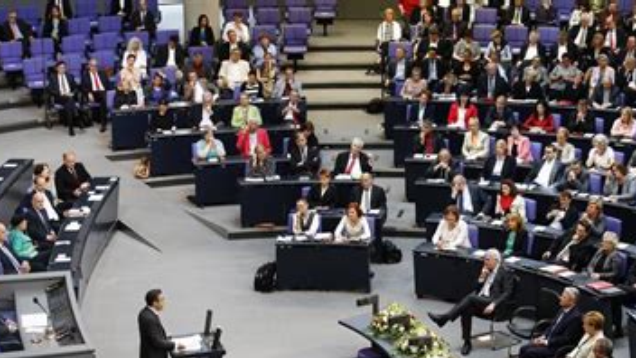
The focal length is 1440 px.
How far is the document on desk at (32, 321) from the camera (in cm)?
1416.8
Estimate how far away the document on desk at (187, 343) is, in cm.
1440.6
